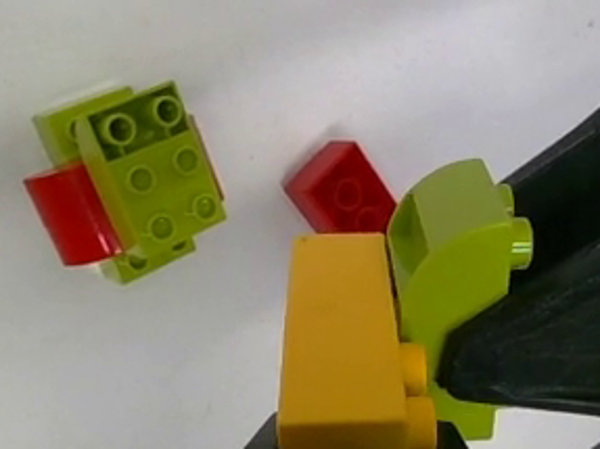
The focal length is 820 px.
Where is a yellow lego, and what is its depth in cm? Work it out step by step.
Pixel: (356, 420)
Opposite edges: (281, 404), (431, 404)
Size in the image = 431 - 281 = 150 px
Actual size ~ 2.3 cm
Depth = focal length * actual size / size in the image = 820 * 2.3 / 150 = 12.6 cm
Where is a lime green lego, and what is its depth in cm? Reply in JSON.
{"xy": [458, 243], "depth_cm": 14.0}
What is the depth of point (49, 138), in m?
0.276
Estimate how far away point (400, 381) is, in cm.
12.6
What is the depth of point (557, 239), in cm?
16.9
